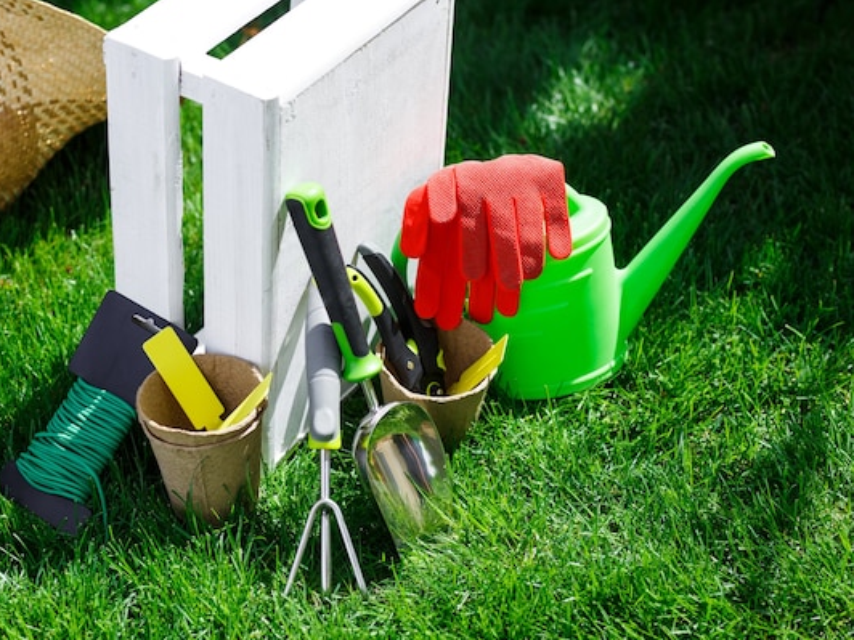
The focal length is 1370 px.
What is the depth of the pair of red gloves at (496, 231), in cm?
218.9
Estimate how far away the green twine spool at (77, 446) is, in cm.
222.9
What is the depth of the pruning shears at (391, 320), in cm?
225.4
